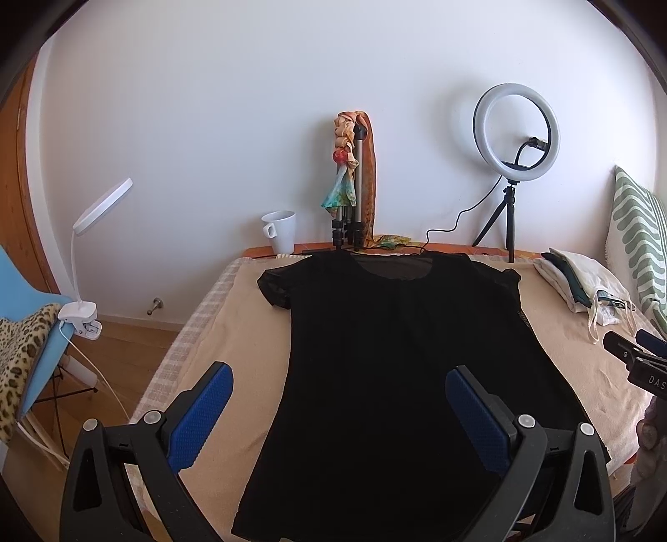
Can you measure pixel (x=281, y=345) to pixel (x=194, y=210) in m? roughly 0.528 m
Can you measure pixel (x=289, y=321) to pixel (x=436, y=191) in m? roughly 0.481 m
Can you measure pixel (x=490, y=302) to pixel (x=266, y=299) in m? roughly 0.401 m
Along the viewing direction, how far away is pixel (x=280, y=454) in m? roughly 0.210 m
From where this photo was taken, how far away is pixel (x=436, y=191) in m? roughly 0.583 m
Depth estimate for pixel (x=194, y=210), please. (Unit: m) roughly 0.627 m
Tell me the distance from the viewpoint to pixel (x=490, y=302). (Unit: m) roughly 0.398 m
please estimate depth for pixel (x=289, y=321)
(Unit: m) roughly 0.393 m
